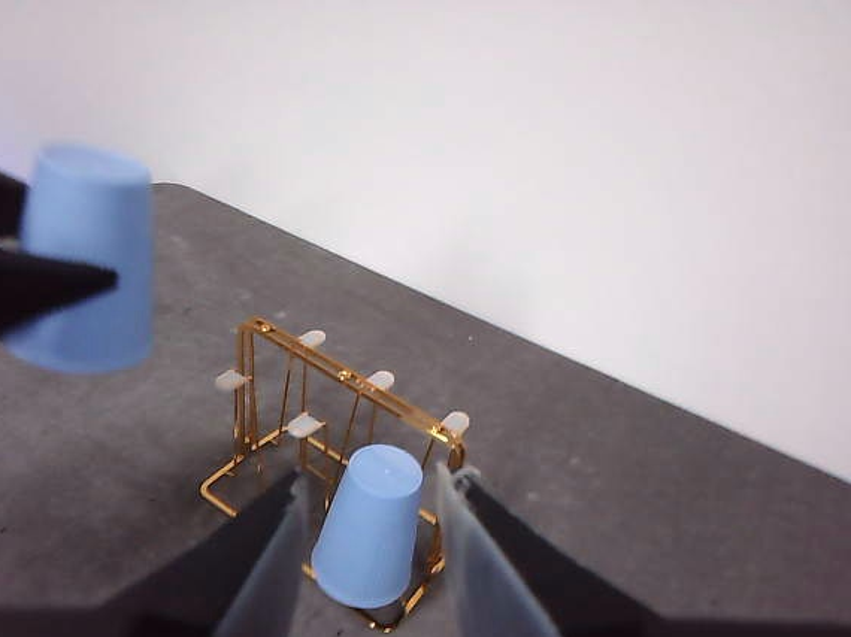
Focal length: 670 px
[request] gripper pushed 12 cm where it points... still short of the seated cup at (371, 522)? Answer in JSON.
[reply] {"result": true}
